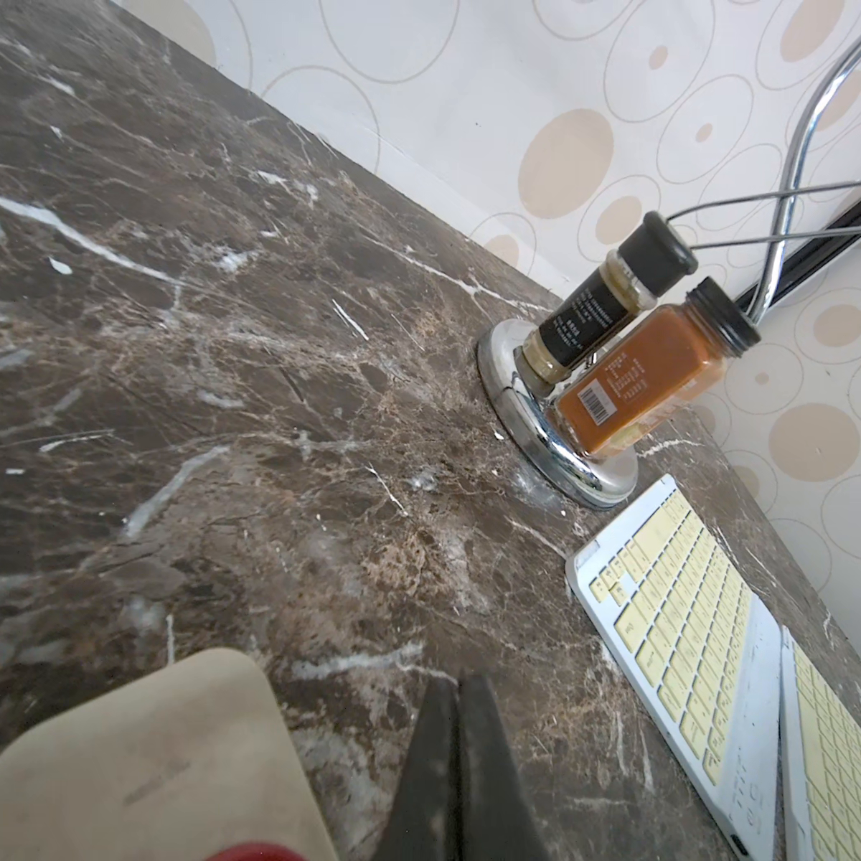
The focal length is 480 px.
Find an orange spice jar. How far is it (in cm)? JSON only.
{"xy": [667, 360], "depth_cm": 25.5}
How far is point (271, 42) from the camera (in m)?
0.342
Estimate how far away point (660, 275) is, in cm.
26.6
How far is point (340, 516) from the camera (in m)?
0.174
